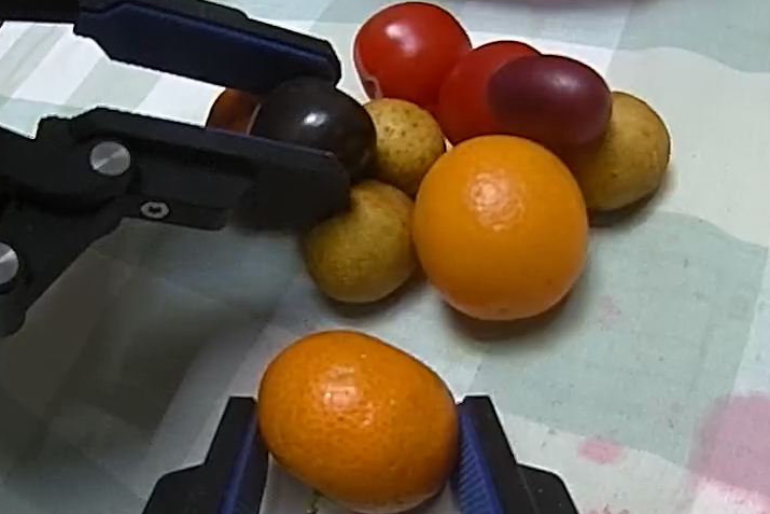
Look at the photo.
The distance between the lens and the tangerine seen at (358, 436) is 10.1 centimeters.
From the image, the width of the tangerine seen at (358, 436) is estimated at 3.6 centimeters.
